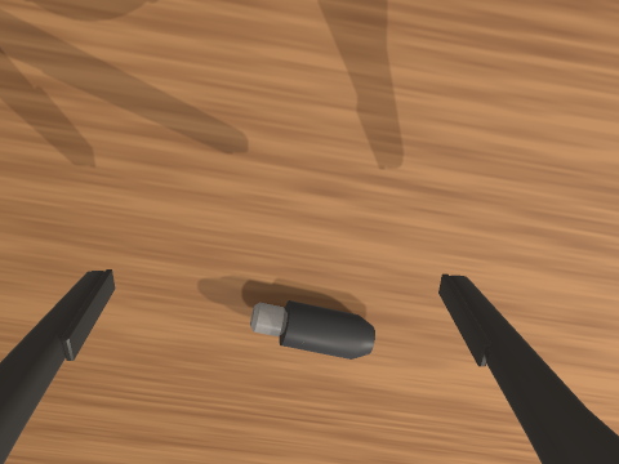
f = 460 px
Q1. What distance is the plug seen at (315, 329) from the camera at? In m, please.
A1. ~0.188 meters

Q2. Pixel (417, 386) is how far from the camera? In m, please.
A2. ~0.228 meters

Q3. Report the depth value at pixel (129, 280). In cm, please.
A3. ~19.3 centimeters

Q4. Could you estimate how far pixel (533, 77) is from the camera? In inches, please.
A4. ~6.6 inches

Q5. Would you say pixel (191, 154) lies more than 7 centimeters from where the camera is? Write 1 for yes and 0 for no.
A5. 1

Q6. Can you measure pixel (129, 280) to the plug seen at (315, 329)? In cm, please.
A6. ~8.1 centimeters

